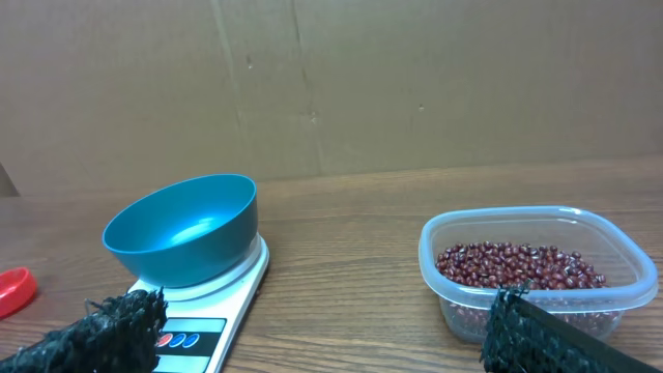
Which way should the camera pan to bring the bowl located at 155,239 to the centre of the view, right or left?

left

Which thirds line would the bowl located at 155,239 have to cross the centre of the frame to reach: right or left?

right

Suppose the white scale located at 208,306 moved straight down the image without any sideways drift. Would it end up in the left half of the frame?

yes

